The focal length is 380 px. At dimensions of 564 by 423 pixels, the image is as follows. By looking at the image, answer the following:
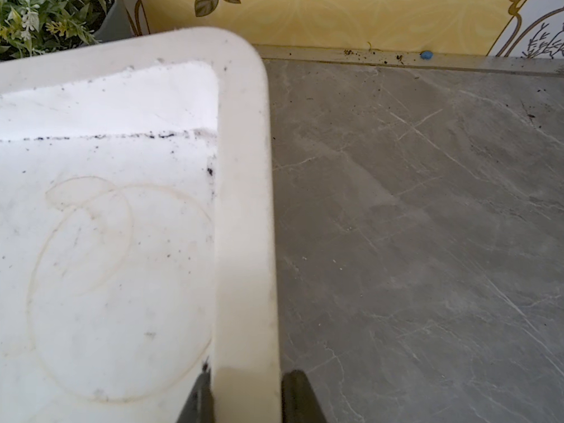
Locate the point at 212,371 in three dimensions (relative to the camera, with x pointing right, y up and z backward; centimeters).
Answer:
(-1.7, -3.5, -9.1)

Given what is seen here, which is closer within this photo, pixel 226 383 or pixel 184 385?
pixel 226 383

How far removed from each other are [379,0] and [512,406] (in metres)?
0.382

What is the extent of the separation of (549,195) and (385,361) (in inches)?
9.30

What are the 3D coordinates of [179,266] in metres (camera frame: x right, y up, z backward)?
(-0.034, -0.017, -0.124)

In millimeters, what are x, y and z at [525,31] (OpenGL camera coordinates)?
(274, 194, -449)

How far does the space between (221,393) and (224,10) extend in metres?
0.434

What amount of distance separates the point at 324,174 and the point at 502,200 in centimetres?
17.9

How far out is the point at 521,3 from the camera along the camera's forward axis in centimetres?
41.6

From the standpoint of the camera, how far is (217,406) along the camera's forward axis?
8.7cm

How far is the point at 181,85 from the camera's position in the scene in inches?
5.12

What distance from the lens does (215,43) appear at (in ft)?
0.417

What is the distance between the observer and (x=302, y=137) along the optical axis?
1.393 feet

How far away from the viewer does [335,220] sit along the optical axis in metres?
0.392

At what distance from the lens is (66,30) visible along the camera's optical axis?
278 millimetres

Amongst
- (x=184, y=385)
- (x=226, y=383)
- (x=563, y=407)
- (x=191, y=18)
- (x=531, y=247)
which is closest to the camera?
(x=226, y=383)

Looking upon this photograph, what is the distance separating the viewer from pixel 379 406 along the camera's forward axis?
0.340 m

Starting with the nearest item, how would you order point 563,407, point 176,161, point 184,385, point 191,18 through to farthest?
point 184,385 → point 176,161 → point 563,407 → point 191,18

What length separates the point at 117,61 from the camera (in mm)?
130

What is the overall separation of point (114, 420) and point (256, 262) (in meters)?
0.062

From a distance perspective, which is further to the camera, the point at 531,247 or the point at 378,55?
the point at 378,55

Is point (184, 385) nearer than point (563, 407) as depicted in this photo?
Yes

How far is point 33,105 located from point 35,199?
0.035 meters
